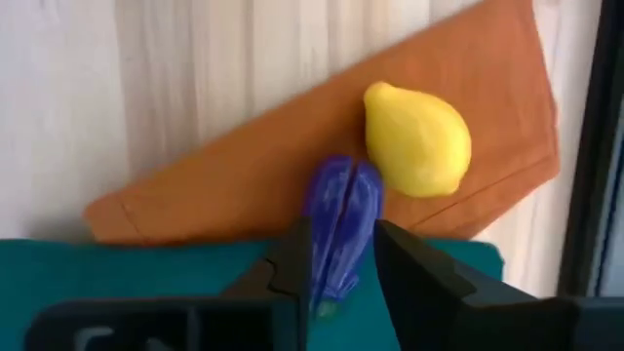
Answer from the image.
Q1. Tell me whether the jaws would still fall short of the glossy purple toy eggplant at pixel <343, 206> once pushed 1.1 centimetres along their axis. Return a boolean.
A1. true

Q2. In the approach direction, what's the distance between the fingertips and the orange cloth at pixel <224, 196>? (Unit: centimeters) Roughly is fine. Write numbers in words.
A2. three centimetres

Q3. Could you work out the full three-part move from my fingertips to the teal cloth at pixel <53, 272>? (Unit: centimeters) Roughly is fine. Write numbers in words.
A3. ten centimetres left, then one centimetre down, then zero centimetres back

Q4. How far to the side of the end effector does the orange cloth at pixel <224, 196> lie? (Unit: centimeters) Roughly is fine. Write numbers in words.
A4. five centimetres left

